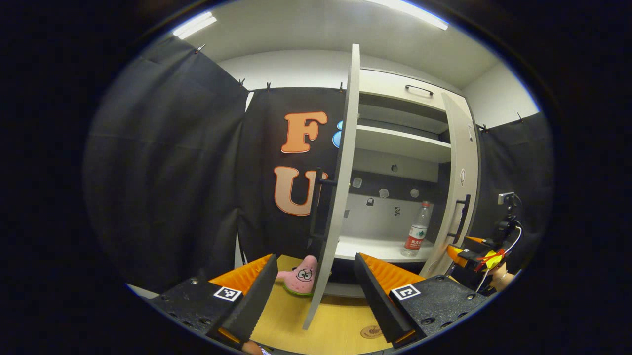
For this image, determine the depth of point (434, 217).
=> approximately 585 mm
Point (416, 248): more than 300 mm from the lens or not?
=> yes
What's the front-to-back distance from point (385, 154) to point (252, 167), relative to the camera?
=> approximately 206 mm
